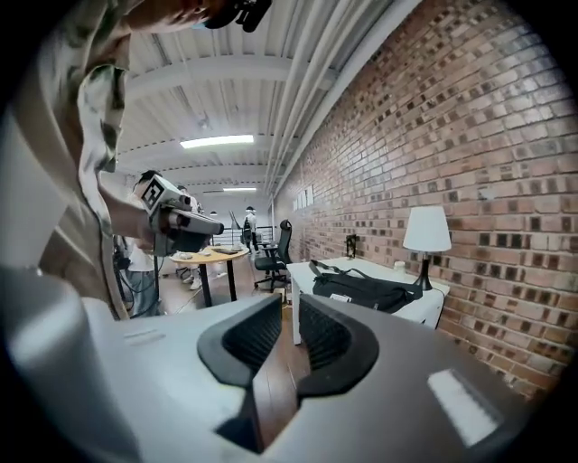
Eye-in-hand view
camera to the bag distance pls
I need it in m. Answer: 0.45
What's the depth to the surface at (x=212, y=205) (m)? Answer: 4.35
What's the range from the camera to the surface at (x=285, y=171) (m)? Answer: 3.56
